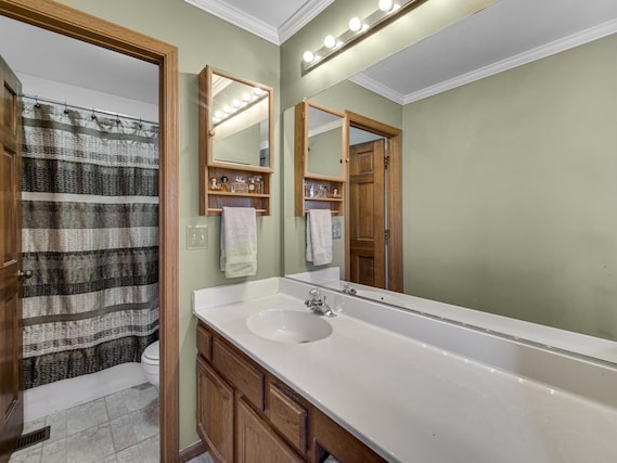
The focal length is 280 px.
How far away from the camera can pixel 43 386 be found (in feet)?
6.23

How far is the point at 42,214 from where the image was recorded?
1.89 metres

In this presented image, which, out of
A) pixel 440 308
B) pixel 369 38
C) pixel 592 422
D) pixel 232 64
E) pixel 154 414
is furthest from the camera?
pixel 154 414

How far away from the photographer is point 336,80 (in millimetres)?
1482

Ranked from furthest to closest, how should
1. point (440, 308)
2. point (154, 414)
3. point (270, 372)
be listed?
point (154, 414)
point (440, 308)
point (270, 372)

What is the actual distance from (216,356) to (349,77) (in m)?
1.48

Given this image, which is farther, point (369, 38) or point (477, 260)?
point (369, 38)

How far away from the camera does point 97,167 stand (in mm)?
2093

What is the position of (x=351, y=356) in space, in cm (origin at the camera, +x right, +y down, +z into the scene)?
(14, 41, 94)

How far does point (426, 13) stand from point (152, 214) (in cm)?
225

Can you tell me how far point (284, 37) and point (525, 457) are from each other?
209 cm

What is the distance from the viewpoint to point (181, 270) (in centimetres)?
146

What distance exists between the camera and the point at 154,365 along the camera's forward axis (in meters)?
1.86

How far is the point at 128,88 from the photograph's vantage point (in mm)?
2162

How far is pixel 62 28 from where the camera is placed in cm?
119

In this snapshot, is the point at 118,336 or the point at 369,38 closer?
the point at 369,38

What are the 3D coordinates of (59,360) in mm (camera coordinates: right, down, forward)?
(-1743, 901, 1948)

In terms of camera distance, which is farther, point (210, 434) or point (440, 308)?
point (210, 434)

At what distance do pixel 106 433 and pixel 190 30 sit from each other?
7.83 feet

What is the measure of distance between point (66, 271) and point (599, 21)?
9.37ft

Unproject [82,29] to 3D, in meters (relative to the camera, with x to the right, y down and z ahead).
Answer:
(-0.96, -0.86, 1.19)

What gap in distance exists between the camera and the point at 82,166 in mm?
2035

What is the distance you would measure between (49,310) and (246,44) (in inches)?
86.0
